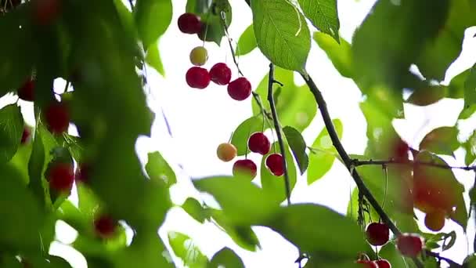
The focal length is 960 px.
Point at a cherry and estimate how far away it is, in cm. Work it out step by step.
Pixel: (57, 117)
Edge pixels: (55, 101), (59, 133)
Size in the image = √((59 - 55)² + (133 - 101)²) = 32 px
True size ≈ 1.9 cm
Depth = focal length × true size / size in the image = 960 × 1.9 / 32 = 57.0 cm
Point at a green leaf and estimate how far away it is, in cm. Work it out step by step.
Pixel: (317, 230)
Edge pixels: (273, 216), (365, 244)
Size in the image = √((365 - 273)² + (244 - 216)²) = 96 px
True size ≈ 5.8 cm
Depth = focal length × true size / size in the image = 960 × 5.8 / 96 = 58.0 cm
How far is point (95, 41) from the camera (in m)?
0.514
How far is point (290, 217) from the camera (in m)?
0.579
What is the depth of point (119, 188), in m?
0.500
